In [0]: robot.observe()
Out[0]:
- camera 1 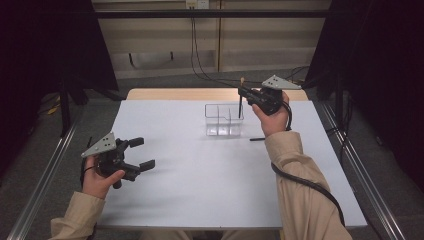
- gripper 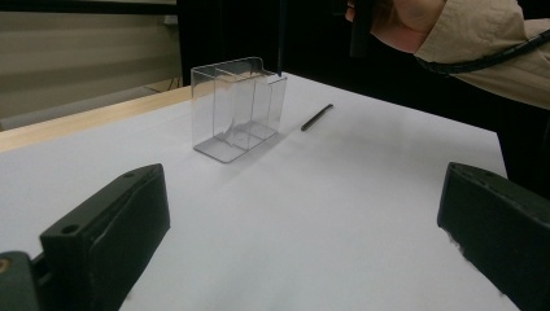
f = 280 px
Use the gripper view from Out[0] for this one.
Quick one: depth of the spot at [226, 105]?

Around 30.7 cm

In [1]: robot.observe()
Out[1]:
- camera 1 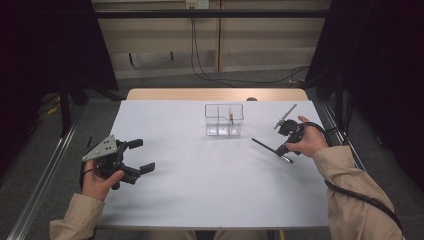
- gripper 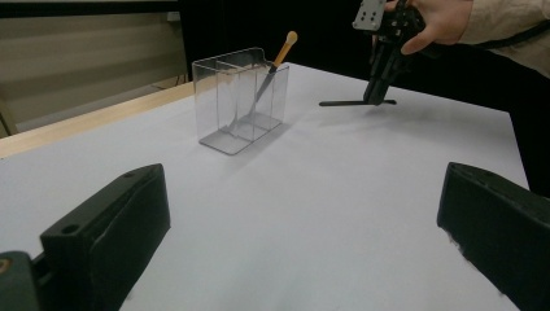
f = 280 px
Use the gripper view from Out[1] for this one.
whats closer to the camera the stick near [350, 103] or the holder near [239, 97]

The holder

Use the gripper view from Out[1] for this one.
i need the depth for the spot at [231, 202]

Around 27.0 cm

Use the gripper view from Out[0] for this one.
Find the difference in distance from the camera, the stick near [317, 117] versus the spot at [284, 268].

Around 27.3 cm

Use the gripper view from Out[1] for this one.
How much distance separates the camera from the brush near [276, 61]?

Around 34.5 cm

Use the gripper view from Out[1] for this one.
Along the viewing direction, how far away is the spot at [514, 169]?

Around 36.7 cm

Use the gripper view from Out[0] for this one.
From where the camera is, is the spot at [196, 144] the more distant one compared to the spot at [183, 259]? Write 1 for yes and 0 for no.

1

